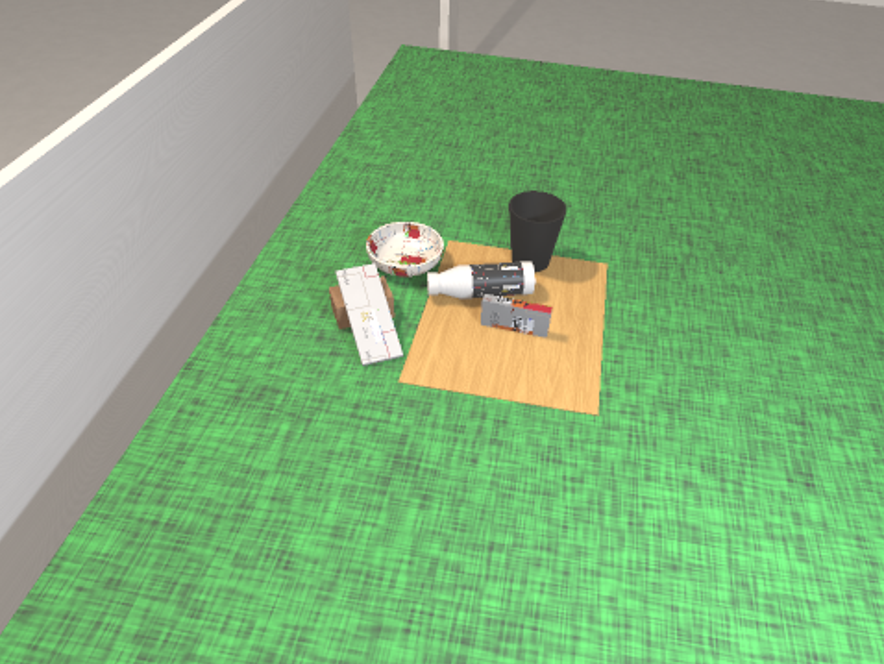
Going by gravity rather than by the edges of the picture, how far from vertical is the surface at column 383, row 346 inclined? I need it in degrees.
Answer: 63°
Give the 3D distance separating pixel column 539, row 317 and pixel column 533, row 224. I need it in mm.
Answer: 136 millimeters
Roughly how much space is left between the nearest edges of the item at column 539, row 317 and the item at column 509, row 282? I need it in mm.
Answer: 28 millimeters
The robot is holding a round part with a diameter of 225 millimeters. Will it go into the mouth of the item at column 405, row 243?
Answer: nope
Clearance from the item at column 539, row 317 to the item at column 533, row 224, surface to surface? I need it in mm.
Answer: 110 millimeters
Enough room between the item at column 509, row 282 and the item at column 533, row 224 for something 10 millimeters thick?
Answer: yep
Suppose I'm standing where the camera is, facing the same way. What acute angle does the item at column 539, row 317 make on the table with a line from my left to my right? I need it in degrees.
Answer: 16°
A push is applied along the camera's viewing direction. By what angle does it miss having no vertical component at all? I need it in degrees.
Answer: 43°
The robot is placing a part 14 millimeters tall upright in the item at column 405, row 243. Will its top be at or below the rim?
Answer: yep
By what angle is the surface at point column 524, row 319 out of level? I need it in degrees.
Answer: 89°
